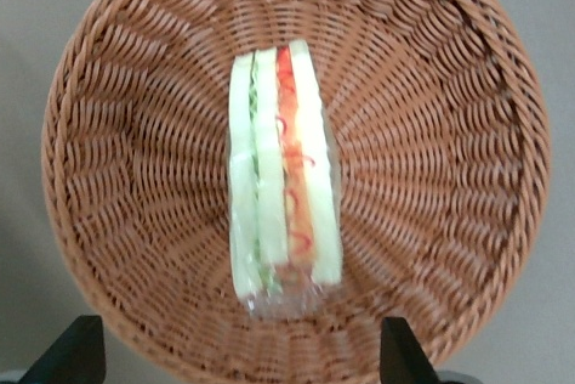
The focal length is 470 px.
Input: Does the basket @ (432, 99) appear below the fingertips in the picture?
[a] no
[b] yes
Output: a
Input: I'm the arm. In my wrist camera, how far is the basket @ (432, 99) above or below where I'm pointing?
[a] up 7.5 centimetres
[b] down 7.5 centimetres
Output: a
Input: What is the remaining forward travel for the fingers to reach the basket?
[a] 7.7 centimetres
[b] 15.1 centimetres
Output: b
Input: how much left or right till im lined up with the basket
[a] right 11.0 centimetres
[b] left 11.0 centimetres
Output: a
